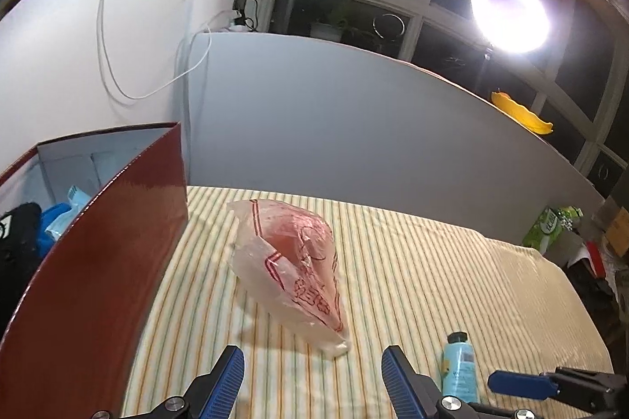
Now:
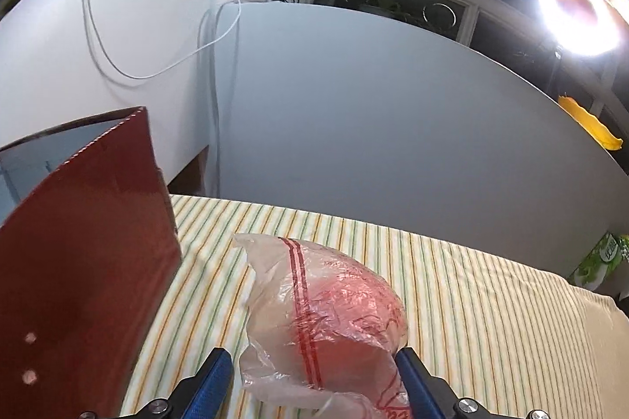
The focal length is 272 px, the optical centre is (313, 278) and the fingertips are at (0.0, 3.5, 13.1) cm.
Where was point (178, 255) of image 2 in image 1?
[188, 216]
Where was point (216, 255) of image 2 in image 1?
[211, 217]
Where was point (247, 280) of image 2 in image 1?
[232, 229]
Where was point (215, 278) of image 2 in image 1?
[212, 230]
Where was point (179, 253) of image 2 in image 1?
[187, 215]
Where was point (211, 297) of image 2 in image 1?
[211, 239]
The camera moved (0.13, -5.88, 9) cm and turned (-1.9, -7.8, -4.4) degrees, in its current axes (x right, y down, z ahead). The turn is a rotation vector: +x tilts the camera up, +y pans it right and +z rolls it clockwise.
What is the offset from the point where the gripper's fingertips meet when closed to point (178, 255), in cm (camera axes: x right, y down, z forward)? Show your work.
In image 1: (188, 216)
Lens distortion: too large to triangulate
Estimated depth ≈ 14.4 cm
Right of the camera ≈ -7.9 cm
Down from the camera ≈ -1.4 cm
From the fingertips = (right, down, depth) - fingertips = (-7.9, -1.4, 14.4) - (0.0, 3.5, 13.1) = (-7.9, -4.9, 1.3) cm
If I closed now, would that point be between the fingertips? no
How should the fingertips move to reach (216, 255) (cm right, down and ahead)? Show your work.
In image 1: (211, 217)
Lens distortion: too large to triangulate
Estimated depth ≈ 16.3 cm
Right of the camera ≈ -6.1 cm
Down from the camera ≈ -1.5 cm
From the fingertips = (right, down, depth) - fingertips = (-6.1, -1.5, 16.3) - (0.0, 3.5, 13.1) = (-6.1, -5.0, 3.2) cm
If I closed now, would that point be between the fingertips? no
